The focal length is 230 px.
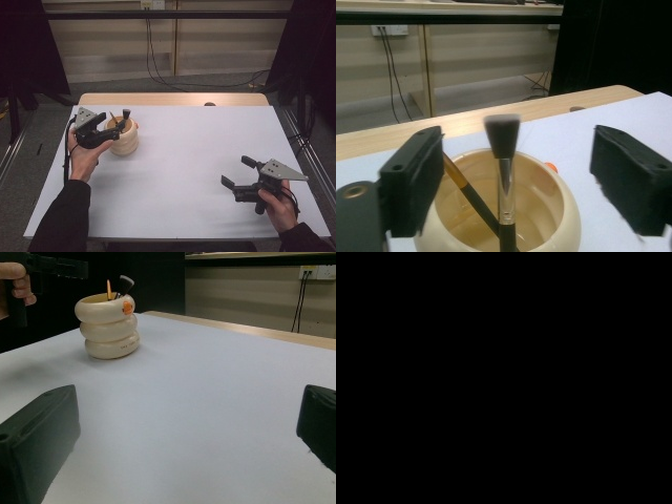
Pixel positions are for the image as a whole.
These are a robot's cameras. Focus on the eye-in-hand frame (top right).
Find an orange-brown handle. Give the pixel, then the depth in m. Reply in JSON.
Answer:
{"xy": [453, 171], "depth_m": 0.146}

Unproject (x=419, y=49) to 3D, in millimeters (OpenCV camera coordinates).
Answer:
(-483, -435, 1279)

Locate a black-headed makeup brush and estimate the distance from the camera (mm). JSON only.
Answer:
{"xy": [502, 135], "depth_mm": 151}

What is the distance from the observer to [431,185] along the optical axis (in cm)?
8.8

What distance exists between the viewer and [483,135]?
35.2cm

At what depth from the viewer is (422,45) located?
4.195ft

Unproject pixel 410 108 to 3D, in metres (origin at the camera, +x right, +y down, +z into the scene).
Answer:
(-0.650, -0.120, 1.550)

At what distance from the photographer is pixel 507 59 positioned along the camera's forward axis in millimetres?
1662

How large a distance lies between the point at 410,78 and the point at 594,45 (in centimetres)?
113.5

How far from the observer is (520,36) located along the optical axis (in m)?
1.623

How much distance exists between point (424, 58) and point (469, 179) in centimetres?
129.7

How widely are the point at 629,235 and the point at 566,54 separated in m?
1.301

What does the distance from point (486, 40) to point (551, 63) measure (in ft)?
2.219

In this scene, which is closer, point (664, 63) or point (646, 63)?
point (664, 63)

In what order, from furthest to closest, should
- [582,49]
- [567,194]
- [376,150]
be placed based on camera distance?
[582,49], [376,150], [567,194]

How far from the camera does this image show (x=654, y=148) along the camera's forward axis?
14.64 inches

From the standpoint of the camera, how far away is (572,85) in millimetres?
1537

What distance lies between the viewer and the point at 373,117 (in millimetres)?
1443

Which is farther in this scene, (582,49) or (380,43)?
(582,49)

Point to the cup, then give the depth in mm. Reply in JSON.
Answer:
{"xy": [567, 210], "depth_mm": 131}
